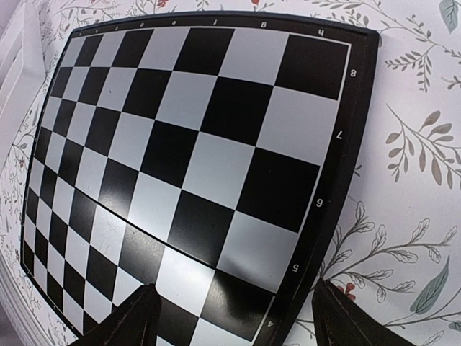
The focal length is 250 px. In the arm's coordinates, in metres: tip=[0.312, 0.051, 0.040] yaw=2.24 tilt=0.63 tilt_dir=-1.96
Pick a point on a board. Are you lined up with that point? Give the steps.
Board: at (199, 136)
Going straight down, the gripper lands at: (249, 280)
Error right in the picture ≈ -0.026 m
Error up in the picture ≈ 0.075 m
Picture right, in the arm's axes = (cos(yaw), sin(yaw)) = (cos(2.24), sin(2.24)) = (-0.620, 0.784)
Picture up, in the arm's axes = (-sin(yaw), cos(yaw)) = (-0.784, -0.620)
Move = error right × picture right + error up × picture up = -0.026 × (-0.620, 0.784) + 0.075 × (-0.784, -0.620) = (-0.043, -0.067) m
New position = tip + move = (0.312, 0.051) + (-0.043, -0.067) = (0.269, -0.016) m
Length of the move = √((-0.043)² + (-0.067)²) = 0.080 m
Lined up (within 0.02 m)? 0.080 ≥ 0.02, so no
